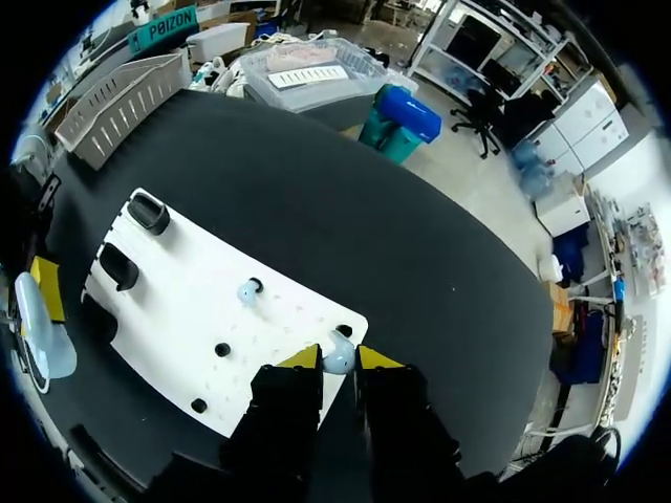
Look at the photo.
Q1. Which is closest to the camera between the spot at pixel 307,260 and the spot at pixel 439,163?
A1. Of the spot at pixel 307,260 and the spot at pixel 439,163, nearest the camera position is the spot at pixel 307,260.

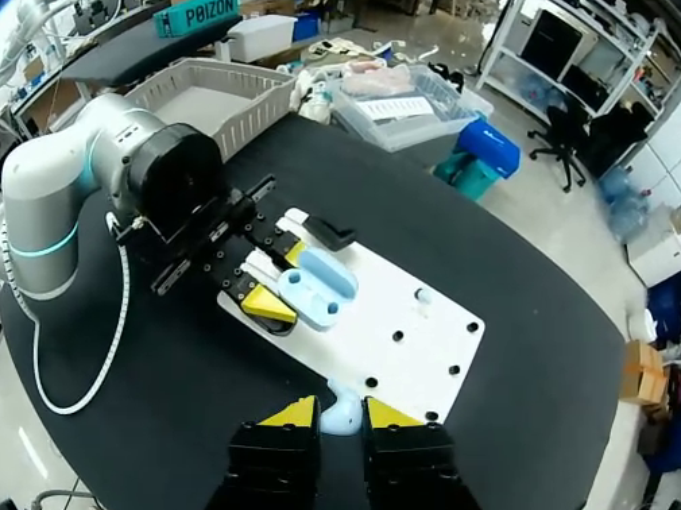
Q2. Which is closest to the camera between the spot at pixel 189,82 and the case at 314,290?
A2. Of the spot at pixel 189,82 and the case at 314,290, nearest the camera position is the case at 314,290.

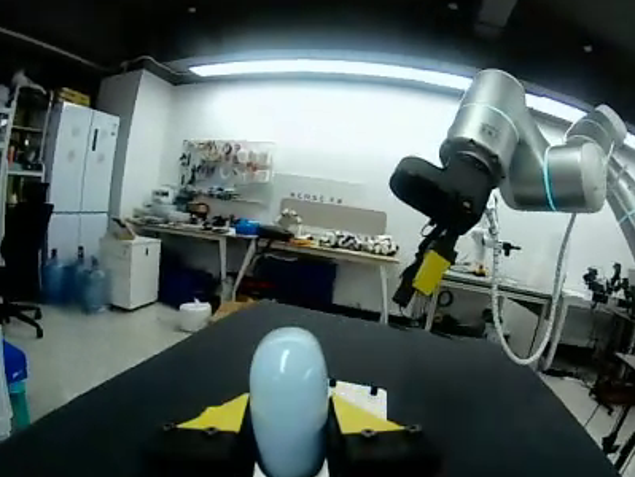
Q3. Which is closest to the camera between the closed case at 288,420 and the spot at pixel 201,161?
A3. Of the closed case at 288,420 and the spot at pixel 201,161, nearest the camera position is the closed case at 288,420.

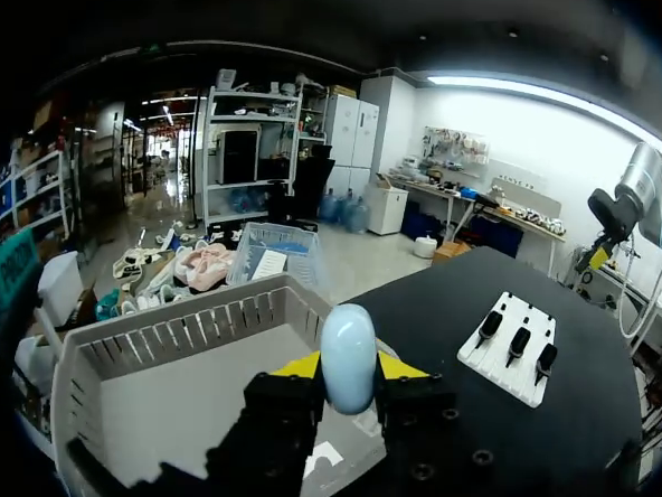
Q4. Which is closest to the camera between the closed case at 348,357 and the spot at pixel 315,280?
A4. Of the closed case at 348,357 and the spot at pixel 315,280, nearest the camera position is the closed case at 348,357.

